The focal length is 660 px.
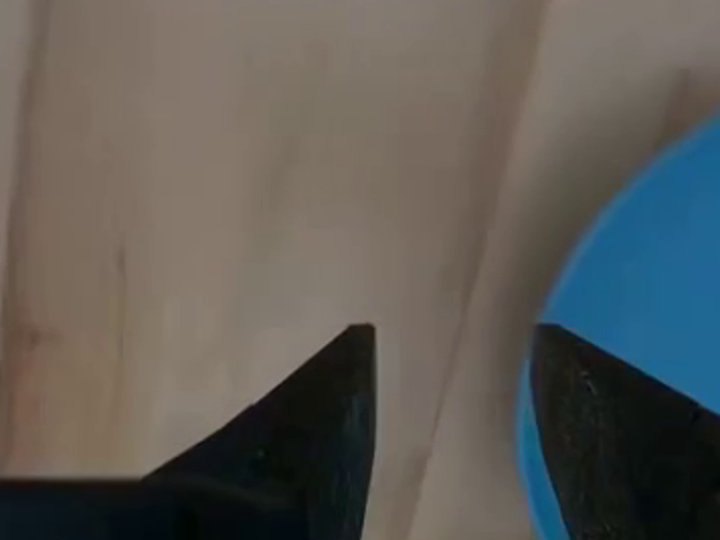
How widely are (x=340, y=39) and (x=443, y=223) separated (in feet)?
0.204

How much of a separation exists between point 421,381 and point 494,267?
0.045m

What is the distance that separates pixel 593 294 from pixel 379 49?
0.104 meters

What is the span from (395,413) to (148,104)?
0.123m

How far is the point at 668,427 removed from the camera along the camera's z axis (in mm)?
67

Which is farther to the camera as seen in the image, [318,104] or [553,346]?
[318,104]

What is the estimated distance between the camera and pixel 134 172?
185 mm

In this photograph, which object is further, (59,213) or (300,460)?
(59,213)

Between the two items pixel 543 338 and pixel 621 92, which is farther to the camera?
pixel 621 92

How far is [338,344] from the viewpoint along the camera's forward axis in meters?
0.096

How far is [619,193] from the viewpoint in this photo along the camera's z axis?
20.3cm

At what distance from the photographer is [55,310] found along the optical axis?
0.640ft

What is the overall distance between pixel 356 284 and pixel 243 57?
0.242 feet

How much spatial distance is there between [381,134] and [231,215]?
0.162 feet

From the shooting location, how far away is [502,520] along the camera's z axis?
240 millimetres

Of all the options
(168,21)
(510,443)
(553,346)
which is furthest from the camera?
(510,443)

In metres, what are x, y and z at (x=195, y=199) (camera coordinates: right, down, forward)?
(-0.047, -0.020, 0.189)

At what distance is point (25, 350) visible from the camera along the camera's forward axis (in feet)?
0.649

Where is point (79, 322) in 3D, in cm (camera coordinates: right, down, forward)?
(-8.1, 1.5, 19.7)

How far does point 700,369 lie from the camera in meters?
0.226

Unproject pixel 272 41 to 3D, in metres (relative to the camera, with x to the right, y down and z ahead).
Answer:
(-0.024, -0.062, 0.177)

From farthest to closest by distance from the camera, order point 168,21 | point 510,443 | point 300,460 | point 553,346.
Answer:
point 510,443 > point 168,21 > point 553,346 > point 300,460

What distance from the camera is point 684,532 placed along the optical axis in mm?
59
